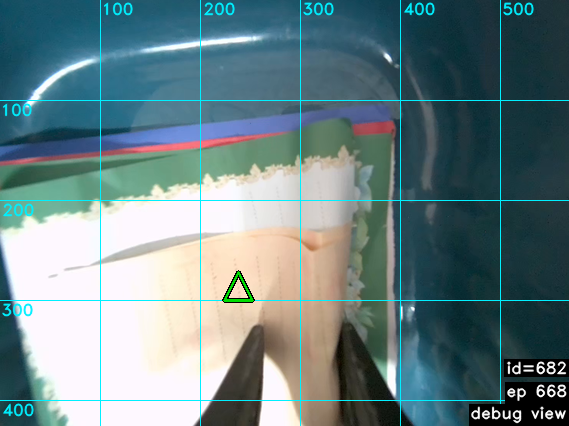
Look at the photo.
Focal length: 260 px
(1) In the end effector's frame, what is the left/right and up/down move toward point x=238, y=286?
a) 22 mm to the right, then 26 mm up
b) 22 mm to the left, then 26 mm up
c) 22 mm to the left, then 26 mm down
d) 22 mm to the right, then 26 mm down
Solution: b) 22 mm to the left, then 26 mm up
